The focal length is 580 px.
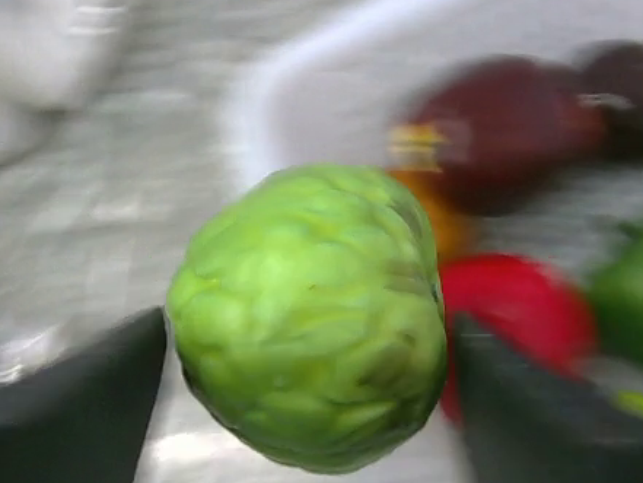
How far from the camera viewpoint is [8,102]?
16.16 inches

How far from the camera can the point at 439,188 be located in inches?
10.22

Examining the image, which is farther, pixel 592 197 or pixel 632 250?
pixel 592 197

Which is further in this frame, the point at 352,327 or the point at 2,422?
the point at 352,327

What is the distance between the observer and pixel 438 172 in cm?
25.7

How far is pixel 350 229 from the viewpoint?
0.118 metres

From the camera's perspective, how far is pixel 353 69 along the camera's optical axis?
0.281 m

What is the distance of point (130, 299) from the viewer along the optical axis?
14.17 inches

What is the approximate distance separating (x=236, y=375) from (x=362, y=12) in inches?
8.20

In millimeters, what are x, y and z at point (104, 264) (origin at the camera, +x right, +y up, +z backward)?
(-143, -15, -376)

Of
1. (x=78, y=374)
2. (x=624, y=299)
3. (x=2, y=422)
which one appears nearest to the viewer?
(x=2, y=422)

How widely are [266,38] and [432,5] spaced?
192 millimetres

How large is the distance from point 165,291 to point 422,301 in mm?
265

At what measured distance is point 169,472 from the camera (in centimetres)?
30.7

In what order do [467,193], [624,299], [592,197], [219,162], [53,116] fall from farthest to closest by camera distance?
[53,116]
[219,162]
[592,197]
[467,193]
[624,299]

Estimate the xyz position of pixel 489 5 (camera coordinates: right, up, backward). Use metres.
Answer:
(0.077, 0.109, -0.264)

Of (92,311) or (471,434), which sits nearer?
(471,434)

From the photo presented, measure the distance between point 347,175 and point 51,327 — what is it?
30.2 cm

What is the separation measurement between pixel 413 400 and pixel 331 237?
37 mm

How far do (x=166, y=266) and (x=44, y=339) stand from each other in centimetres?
9.2

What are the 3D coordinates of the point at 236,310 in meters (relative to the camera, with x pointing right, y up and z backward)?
(-0.016, -0.013, -0.110)

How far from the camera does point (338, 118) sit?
0.300 metres

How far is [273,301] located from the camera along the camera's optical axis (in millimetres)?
109
